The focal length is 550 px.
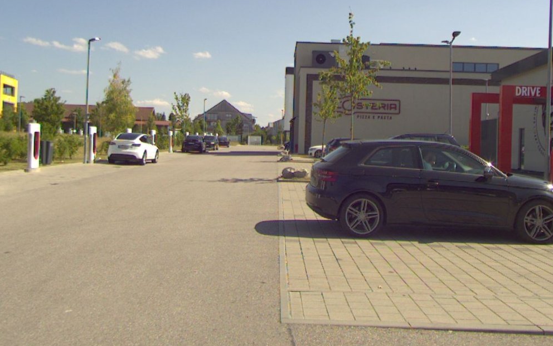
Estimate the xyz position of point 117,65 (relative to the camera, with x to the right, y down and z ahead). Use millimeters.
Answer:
(-20865, -13533, 70390)

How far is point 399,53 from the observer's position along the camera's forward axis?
157ft

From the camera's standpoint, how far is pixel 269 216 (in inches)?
374

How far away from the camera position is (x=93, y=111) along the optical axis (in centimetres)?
7707

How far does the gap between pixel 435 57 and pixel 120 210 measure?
42.5 meters

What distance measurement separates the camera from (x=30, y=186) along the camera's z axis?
14.9m

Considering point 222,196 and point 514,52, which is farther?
point 514,52

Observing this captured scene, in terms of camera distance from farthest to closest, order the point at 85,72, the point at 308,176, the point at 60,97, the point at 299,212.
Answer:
1. the point at 60,97
2. the point at 85,72
3. the point at 299,212
4. the point at 308,176

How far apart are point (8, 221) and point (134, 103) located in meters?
60.8

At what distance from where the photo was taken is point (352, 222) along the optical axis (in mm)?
8819

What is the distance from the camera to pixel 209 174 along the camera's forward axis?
745 inches

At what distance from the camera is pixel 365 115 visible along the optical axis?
44.7m

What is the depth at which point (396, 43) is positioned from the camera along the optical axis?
47.8m

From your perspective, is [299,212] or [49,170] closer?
[299,212]

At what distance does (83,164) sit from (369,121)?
26.0m

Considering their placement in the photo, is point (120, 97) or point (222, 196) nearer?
point (222, 196)

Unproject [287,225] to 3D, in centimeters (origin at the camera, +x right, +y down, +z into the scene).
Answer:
(16, 78, 863)

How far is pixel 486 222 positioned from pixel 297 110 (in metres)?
36.9

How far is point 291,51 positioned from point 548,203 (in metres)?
47.5

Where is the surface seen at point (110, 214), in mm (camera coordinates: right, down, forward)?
(-2949, 691, 9711)

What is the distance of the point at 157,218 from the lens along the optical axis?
368 inches

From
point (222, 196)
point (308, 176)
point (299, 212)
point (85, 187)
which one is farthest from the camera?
point (85, 187)

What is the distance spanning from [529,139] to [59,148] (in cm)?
2565
